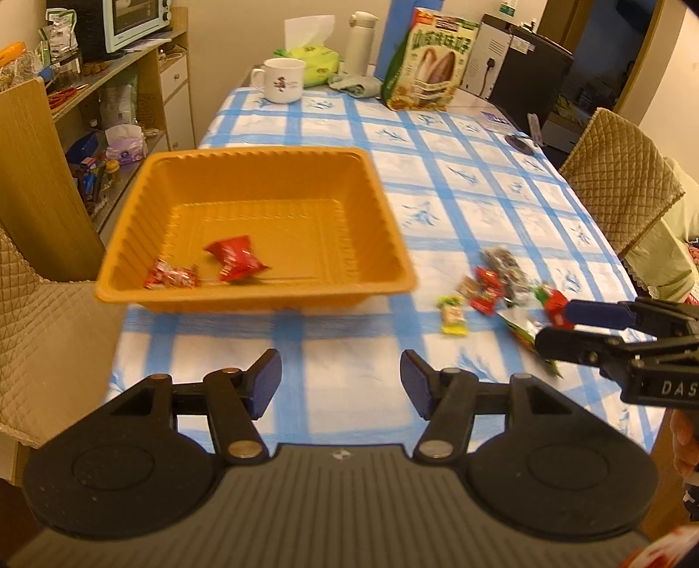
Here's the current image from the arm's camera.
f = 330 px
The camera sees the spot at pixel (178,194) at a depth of 36 cm.
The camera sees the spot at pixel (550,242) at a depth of 46 cm.
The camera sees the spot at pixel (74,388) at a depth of 47 cm.
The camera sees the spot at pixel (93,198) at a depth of 68 cm.
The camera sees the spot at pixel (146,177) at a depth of 31 cm.
